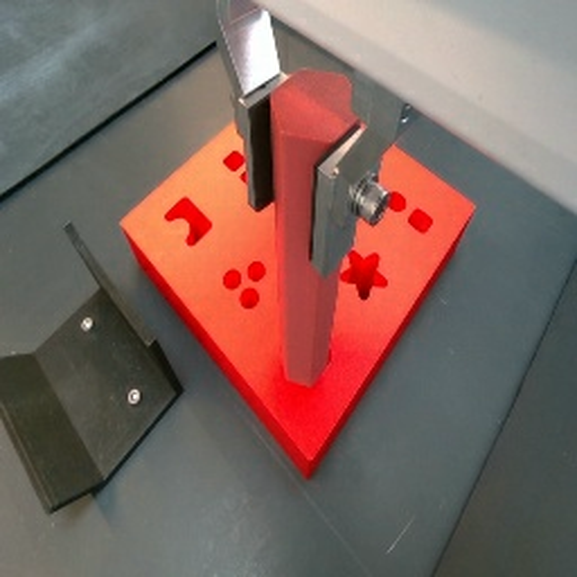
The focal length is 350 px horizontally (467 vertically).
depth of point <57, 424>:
27.8 cm.
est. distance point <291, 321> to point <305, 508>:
13.0 cm.
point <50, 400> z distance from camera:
29.0 cm.
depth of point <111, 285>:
28.0 cm.
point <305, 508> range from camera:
26.4 cm.
